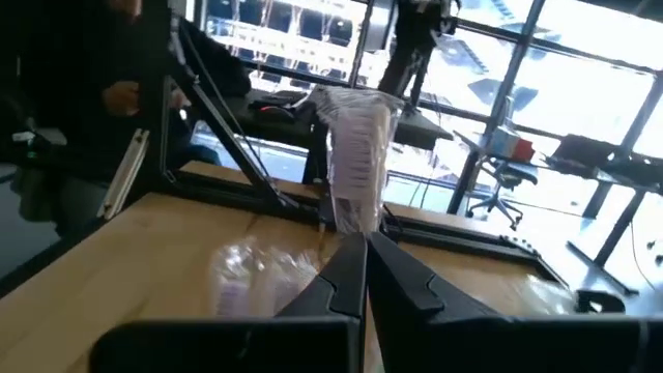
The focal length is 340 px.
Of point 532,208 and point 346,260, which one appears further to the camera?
point 532,208

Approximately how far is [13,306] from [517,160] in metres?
2.30

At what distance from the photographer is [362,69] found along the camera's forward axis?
3209mm

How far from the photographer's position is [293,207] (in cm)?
59.3

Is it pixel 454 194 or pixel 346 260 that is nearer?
pixel 346 260

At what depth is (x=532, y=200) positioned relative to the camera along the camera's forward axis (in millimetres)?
3403

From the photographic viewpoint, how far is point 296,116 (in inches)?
41.12

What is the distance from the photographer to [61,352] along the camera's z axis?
0.28m

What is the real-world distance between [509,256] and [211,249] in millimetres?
531

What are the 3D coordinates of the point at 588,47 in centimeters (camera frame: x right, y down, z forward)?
(237.9, -132.2, 315.5)

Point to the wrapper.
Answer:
(351, 227)

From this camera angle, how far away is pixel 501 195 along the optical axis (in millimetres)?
3288

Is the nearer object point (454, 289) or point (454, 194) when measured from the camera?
point (454, 289)

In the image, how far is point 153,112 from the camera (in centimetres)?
52.4

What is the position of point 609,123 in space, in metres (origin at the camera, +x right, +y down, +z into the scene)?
(2.737, -0.631, 3.352)

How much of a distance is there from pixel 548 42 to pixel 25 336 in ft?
12.92

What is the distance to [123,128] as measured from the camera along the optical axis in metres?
0.55

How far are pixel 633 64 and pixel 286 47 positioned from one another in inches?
130.25
